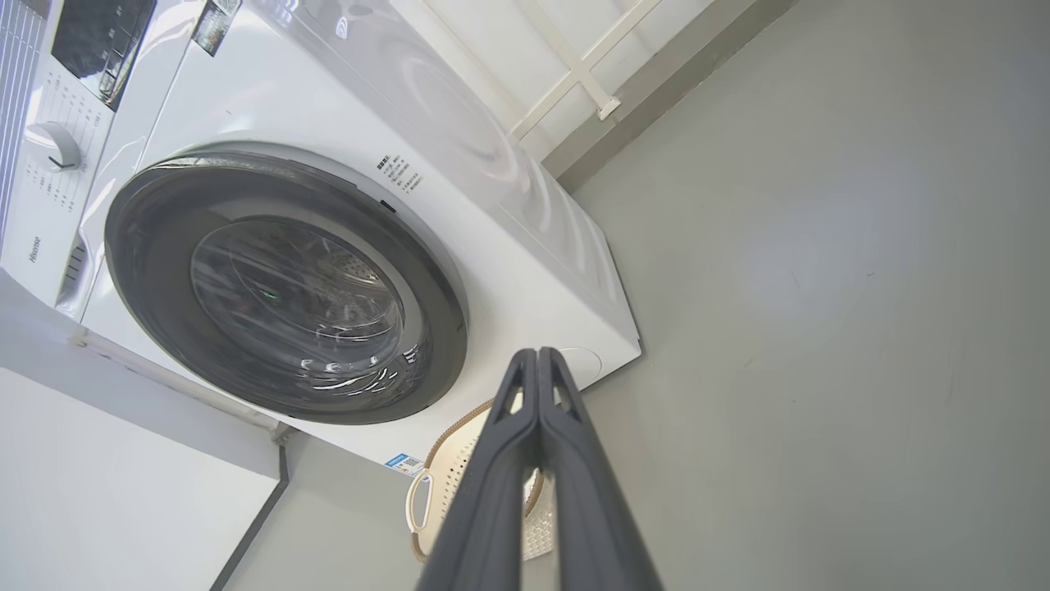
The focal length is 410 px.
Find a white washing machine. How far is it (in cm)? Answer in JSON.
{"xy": [289, 220], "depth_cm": 44.9}
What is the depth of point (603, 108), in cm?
115.4
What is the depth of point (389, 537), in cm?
88.3
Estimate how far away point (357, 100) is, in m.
0.395
